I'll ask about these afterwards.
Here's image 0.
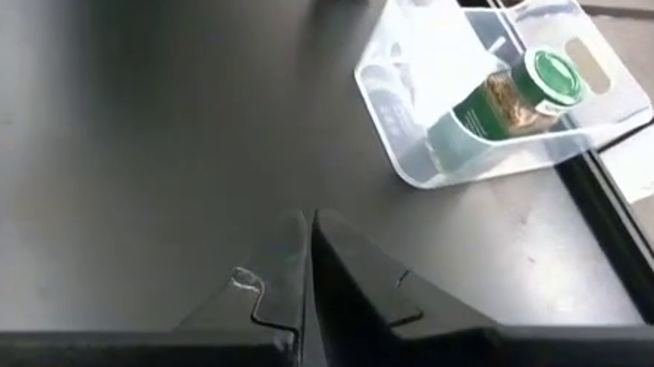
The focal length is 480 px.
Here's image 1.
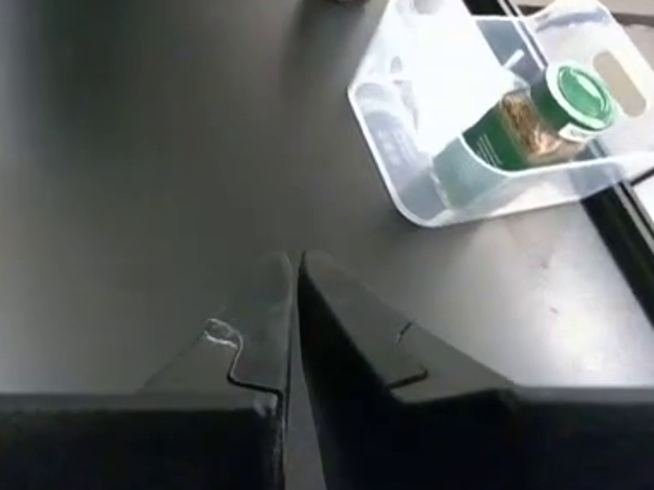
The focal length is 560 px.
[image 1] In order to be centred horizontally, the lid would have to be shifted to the left.
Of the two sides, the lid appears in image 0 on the right.
